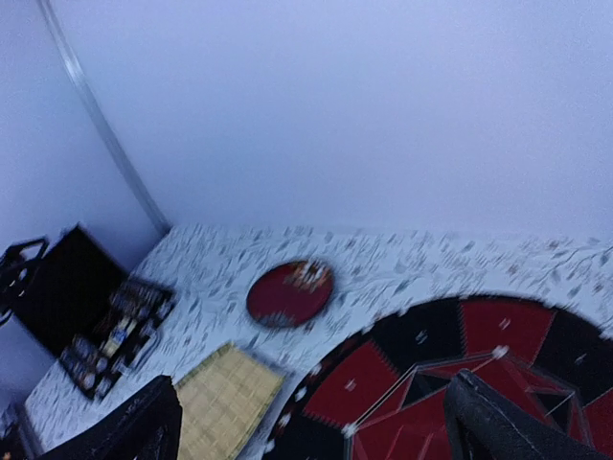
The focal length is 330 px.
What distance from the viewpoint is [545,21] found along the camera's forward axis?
26.4 cm

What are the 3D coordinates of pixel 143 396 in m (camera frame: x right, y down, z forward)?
(-0.047, 0.048, 0.077)

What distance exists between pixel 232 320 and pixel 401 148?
39.8 centimetres

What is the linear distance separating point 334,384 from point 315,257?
9.92 inches

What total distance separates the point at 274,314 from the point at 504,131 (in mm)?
443

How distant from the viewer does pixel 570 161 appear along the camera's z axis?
35.9 centimetres

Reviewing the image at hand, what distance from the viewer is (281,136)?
1.917 feet

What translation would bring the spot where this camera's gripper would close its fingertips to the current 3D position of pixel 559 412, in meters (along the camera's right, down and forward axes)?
(0.270, 0.146, 0.146)

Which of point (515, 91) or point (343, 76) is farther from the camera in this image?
point (343, 76)

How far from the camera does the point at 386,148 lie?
0.505 metres

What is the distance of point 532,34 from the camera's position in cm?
28.4

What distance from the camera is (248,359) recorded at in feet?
1.403

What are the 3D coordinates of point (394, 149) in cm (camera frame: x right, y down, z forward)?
(13.8, -12.6, 49.9)

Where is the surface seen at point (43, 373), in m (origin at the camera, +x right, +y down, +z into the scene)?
(-0.708, 0.389, 0.615)

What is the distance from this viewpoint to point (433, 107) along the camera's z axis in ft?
1.383

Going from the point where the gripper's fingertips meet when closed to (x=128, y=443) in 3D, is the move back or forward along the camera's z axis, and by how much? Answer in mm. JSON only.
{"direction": "back", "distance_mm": 30}

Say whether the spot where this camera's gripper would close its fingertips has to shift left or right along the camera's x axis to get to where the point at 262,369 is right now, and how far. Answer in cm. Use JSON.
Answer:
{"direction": "left", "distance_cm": 6.1}

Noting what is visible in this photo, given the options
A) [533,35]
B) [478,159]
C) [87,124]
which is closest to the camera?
[533,35]

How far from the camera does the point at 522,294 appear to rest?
369 millimetres

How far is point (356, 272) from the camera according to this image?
52.0 cm

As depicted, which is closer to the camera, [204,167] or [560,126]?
[560,126]

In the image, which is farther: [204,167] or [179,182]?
[179,182]

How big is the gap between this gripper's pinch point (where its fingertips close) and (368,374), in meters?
0.320

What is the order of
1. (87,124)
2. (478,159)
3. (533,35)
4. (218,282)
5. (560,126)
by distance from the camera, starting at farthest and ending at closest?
(87,124) → (218,282) → (478,159) → (560,126) → (533,35)

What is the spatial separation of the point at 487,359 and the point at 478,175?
0.275 meters

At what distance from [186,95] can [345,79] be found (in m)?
0.352

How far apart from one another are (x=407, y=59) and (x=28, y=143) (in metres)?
0.874
